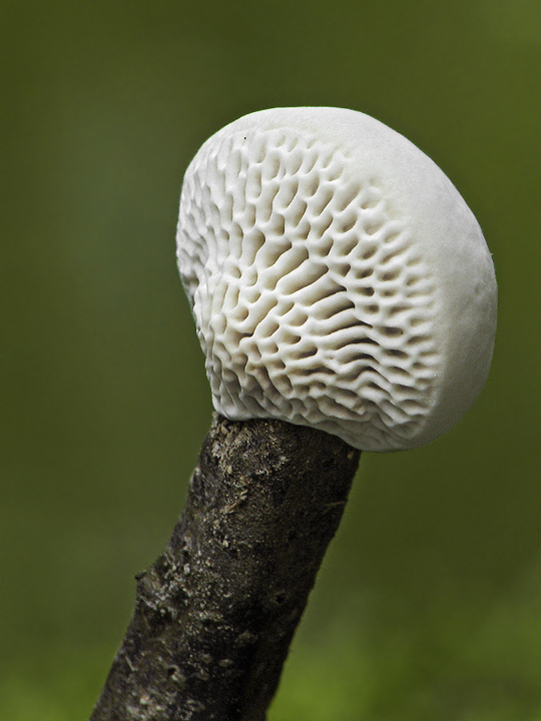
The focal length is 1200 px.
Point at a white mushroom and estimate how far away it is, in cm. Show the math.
Pixel: (334, 278)
Endpoints: (228, 125), (442, 432)
Size in pixels = sqrt((442 - 228)^2 + (432 - 125)^2) = 374 px
Real size: about 2.4 cm
Distance = focal length * real size / size in pixels = 1200 * 2.4 / 374 = 7.7 cm
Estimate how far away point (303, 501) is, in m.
0.082
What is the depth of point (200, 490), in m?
0.086
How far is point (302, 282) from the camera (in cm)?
7.8
